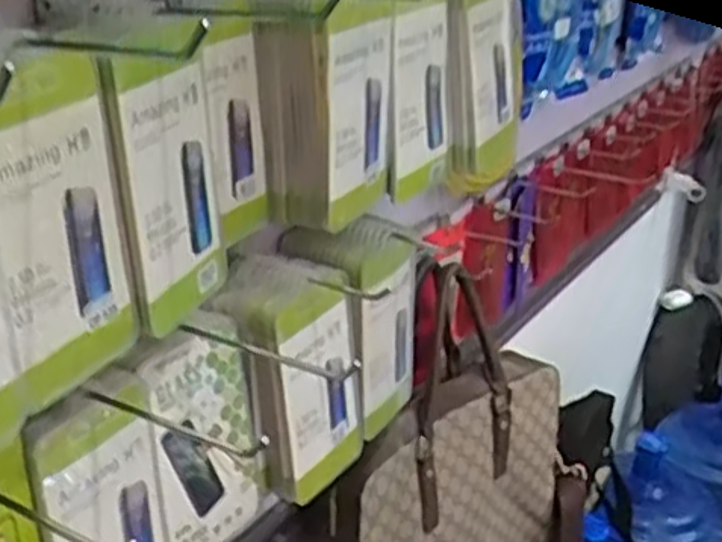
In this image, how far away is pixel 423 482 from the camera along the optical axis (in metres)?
0.935

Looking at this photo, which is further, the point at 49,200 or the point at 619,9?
the point at 619,9

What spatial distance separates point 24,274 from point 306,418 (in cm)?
30.8

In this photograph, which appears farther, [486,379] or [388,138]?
[486,379]

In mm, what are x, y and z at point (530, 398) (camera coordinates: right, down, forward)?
(185, 140, 1032)

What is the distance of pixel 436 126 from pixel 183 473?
0.349 m

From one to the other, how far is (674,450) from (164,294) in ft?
4.489

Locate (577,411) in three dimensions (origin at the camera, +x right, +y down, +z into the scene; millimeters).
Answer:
(331, 214, 1447)

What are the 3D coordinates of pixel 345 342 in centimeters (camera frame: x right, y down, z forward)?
(-1.2, 5.6, 73.6)

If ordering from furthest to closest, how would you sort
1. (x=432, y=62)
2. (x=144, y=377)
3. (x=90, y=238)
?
1. (x=432, y=62)
2. (x=144, y=377)
3. (x=90, y=238)

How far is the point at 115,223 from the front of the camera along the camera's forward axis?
0.488 m

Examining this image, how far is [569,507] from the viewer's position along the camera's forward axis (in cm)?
115.7

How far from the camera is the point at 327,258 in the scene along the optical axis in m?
0.737

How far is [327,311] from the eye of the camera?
70.5 cm

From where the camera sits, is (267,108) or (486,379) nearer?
(267,108)

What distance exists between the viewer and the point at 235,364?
645 mm

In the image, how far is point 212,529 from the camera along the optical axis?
66.1 centimetres

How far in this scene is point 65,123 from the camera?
449 millimetres

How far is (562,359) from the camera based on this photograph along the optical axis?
7.889ft

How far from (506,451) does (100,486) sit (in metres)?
0.580

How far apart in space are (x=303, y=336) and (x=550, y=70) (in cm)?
67.4

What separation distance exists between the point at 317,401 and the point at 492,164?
46.6cm

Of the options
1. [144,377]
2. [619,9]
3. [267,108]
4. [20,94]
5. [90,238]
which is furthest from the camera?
[619,9]
